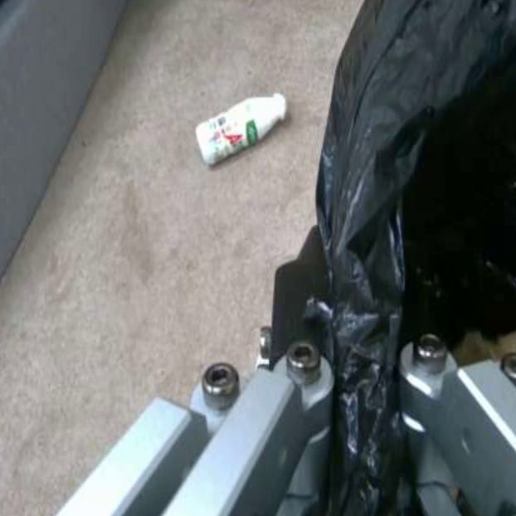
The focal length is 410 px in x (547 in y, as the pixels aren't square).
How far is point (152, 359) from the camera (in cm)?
51.6
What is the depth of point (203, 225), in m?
0.603
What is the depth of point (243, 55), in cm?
77.7
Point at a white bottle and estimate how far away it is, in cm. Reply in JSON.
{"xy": [236, 128], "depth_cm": 62.3}
